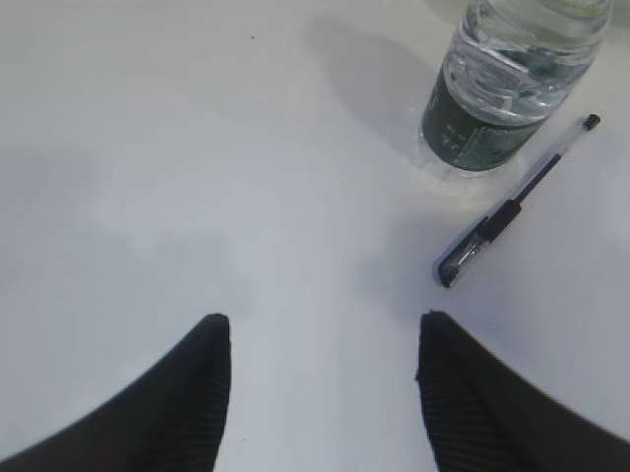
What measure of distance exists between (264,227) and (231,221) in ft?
0.069

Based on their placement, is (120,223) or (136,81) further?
(136,81)

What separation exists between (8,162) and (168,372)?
0.294m

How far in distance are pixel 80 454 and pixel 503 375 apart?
69mm

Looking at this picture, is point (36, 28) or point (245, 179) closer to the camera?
point (245, 179)

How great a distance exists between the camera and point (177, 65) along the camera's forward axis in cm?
33.8

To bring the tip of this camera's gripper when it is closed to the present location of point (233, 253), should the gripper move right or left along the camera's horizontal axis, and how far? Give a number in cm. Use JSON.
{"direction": "left", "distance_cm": 5.3}

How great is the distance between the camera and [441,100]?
247 mm

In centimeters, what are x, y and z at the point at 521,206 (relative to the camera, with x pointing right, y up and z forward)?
(12.8, 0.8, 30.4)

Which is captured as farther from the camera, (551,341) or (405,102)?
(405,102)

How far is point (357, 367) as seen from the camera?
279 millimetres

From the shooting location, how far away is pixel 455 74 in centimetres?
22.4

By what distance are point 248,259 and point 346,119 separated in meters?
0.113

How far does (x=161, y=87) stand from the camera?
0.333 meters

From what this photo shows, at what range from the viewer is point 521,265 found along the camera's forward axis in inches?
11.56

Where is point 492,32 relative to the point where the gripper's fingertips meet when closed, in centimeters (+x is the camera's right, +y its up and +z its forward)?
(6.8, 10.7, 7.5)

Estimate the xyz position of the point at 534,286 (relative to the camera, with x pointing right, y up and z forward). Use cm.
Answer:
(13.0, -4.0, 29.0)

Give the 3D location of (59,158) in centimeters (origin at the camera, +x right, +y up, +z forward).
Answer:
(-16.7, 4.0, 31.9)

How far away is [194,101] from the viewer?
329 mm

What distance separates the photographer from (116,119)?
32.6 cm

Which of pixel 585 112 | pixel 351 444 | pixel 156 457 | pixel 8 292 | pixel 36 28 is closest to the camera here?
pixel 156 457

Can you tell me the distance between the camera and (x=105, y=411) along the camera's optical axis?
3.06 inches

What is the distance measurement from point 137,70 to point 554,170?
286 millimetres

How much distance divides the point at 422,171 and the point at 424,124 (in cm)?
3.8

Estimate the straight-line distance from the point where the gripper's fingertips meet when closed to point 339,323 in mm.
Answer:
169

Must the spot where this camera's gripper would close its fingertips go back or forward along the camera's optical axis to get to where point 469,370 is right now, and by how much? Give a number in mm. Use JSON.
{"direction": "back", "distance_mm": 32}

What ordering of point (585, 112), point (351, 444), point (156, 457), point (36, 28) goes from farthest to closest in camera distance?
point (36, 28)
point (585, 112)
point (351, 444)
point (156, 457)
